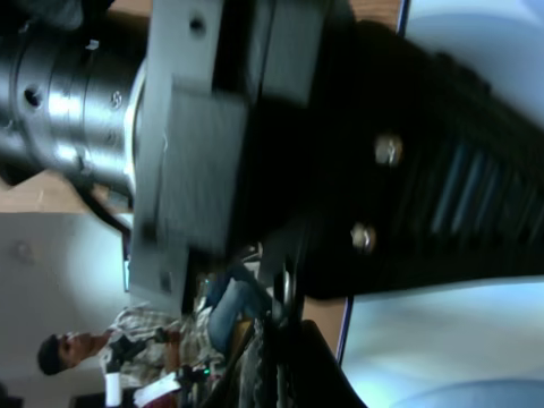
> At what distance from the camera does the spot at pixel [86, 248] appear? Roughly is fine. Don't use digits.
Three hundred thirty-nine centimetres
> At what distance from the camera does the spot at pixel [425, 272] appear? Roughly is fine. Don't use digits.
Nine centimetres
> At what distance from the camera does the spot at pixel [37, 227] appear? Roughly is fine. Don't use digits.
Three hundred thirty-five centimetres
